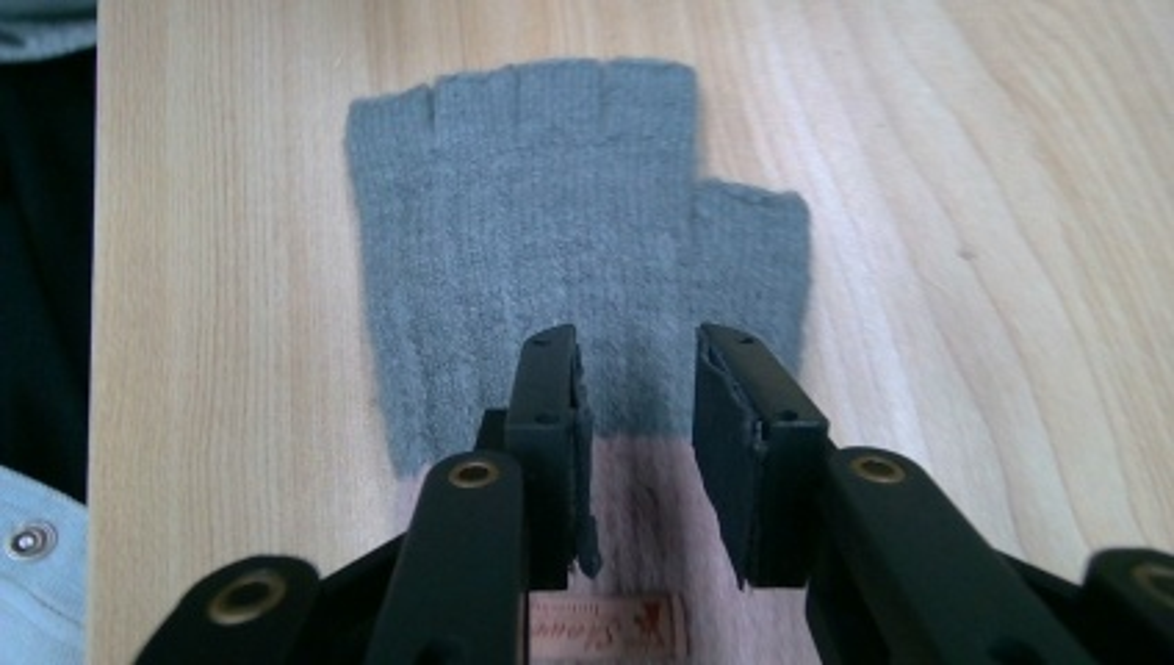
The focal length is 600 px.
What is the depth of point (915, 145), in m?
0.161
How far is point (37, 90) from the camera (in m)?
0.199
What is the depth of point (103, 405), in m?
0.157
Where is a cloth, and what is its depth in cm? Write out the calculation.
Location: (535, 228)
Endpoints: (365, 282), (804, 223)
Apparent span = √((804 - 365)² + (282 - 223)²) = 443 px
Real span ≈ 11.6 cm
Distance from the camera = focal length × real span / apparent span = 600 × 11.6 / 443 = 15.7 cm
